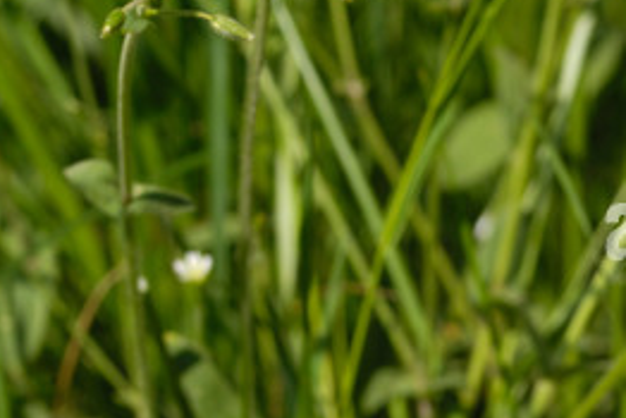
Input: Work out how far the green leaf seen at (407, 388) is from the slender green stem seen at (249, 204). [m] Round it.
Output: 0.06 metres
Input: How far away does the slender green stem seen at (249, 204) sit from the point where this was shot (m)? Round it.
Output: 0.32 metres
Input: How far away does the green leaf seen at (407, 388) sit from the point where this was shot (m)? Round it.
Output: 0.36 metres
